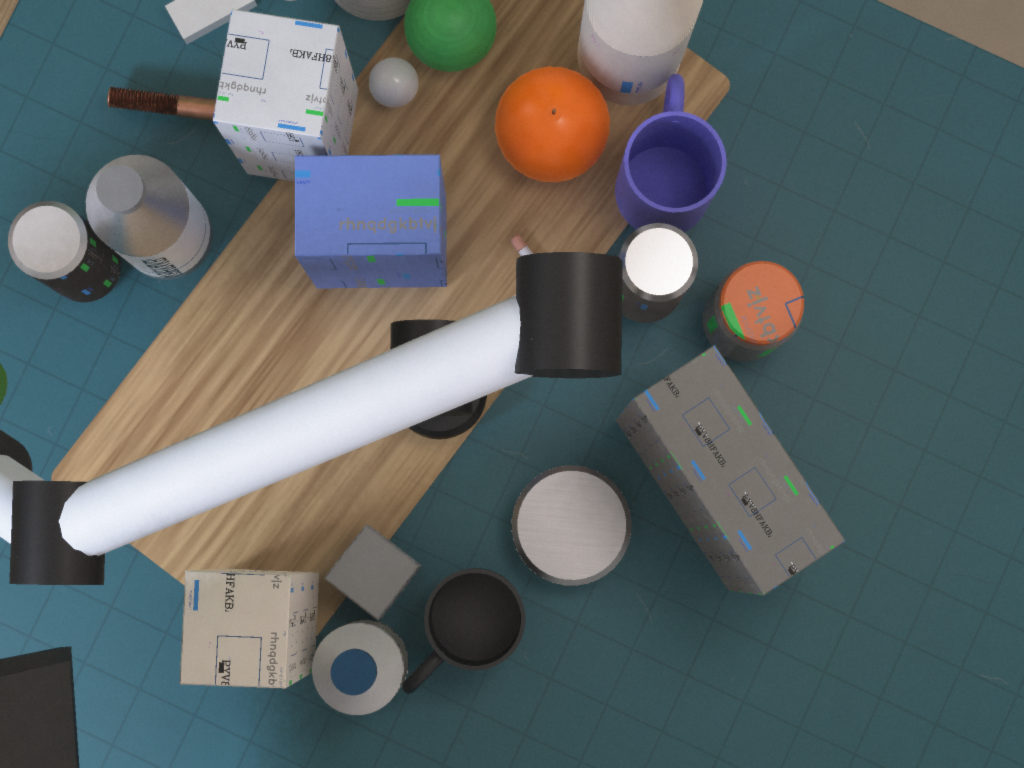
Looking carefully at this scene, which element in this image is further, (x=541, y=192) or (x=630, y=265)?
(x=541, y=192)

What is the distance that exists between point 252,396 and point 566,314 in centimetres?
54.9

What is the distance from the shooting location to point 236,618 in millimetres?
1296

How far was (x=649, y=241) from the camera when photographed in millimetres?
1394

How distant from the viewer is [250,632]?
4.250 ft

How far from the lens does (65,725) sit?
132.3cm

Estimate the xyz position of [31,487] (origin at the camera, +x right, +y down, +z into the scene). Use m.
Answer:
(-0.265, 0.057, 1.151)

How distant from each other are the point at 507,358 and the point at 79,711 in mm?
610

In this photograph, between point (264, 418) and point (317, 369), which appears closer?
point (264, 418)

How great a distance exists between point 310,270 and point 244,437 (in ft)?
1.14

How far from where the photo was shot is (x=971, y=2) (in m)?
1.94

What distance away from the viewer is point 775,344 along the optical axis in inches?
56.36

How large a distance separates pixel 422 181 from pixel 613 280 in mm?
365

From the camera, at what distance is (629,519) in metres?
1.48

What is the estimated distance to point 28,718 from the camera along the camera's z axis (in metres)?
1.22

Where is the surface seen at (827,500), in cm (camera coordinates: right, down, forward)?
(22.9, 8.4, 151.4)

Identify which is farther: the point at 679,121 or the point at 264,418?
the point at 679,121
